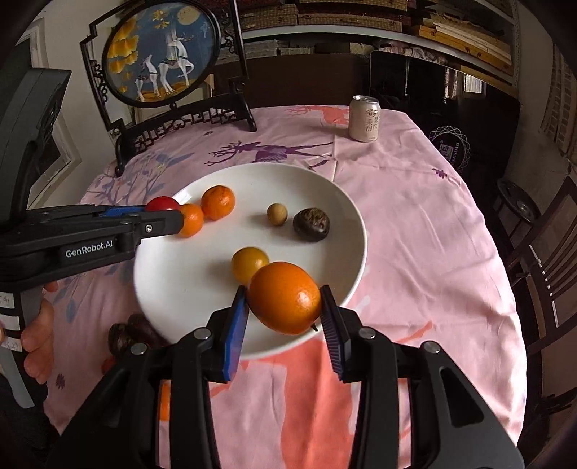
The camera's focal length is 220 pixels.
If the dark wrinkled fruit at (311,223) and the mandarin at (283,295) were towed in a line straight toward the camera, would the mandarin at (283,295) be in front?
yes

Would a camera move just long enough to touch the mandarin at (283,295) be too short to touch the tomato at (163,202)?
yes

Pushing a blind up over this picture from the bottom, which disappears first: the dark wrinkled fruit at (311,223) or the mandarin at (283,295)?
the mandarin

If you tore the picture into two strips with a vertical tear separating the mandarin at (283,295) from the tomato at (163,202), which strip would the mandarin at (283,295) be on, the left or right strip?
right

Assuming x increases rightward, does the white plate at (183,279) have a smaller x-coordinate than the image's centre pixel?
yes

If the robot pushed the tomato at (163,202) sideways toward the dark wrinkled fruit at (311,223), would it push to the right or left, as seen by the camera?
right

